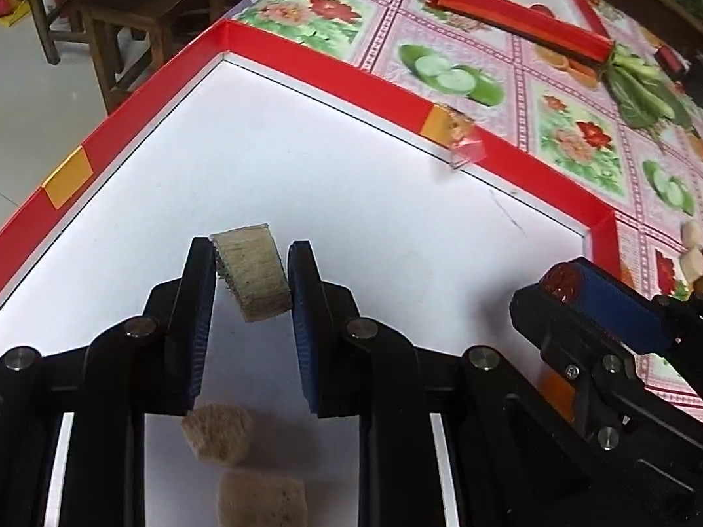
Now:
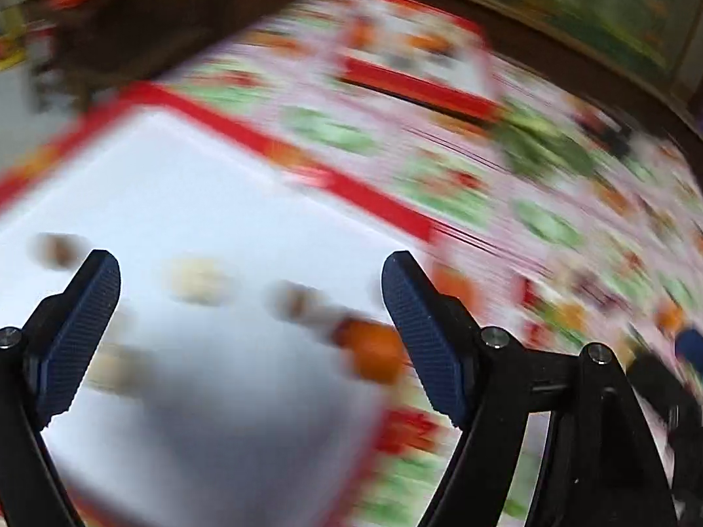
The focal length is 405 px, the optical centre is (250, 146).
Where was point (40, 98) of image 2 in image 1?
[55, 48]
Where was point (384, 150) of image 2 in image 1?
[511, 99]
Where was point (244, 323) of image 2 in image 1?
hidden
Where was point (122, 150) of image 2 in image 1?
[193, 129]
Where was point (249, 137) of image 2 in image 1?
[375, 96]
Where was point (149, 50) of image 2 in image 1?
out of view
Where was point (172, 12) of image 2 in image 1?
out of view
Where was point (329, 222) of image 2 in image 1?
[490, 211]
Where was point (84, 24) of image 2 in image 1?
out of view
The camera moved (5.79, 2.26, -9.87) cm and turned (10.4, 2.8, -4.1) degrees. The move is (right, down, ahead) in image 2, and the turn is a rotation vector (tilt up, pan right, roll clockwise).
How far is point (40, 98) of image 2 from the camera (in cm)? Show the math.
Match in image 1: (55, 48)
Lens distortion: too large to triangulate
Estimated depth ≈ 150.4 cm
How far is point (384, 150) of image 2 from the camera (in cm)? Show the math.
Match in image 1: (511, 99)
Lens distortion: too large to triangulate
Estimated depth ≈ 36.2 cm
